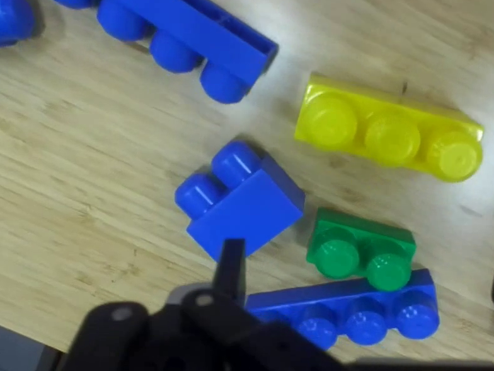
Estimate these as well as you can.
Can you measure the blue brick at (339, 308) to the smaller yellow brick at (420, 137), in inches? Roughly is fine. 5 inches
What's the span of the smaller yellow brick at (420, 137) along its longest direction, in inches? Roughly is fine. 4 inches
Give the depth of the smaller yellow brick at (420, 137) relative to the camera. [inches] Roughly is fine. 9 inches
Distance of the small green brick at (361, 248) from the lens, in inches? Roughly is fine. 11 inches
